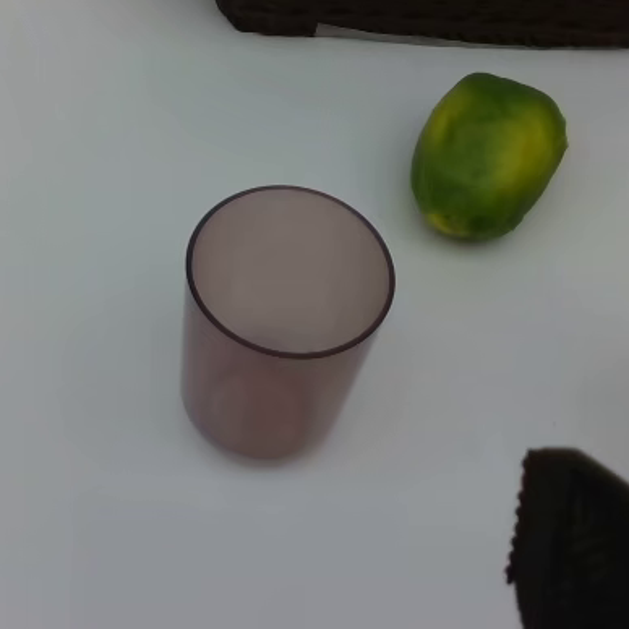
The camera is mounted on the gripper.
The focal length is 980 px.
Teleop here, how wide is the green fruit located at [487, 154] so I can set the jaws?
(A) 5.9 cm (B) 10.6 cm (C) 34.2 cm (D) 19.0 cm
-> A
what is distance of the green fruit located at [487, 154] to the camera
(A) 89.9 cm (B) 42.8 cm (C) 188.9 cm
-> B
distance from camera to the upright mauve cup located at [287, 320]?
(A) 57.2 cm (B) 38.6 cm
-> B
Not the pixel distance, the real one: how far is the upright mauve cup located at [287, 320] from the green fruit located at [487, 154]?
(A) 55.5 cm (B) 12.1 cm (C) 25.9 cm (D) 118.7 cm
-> B
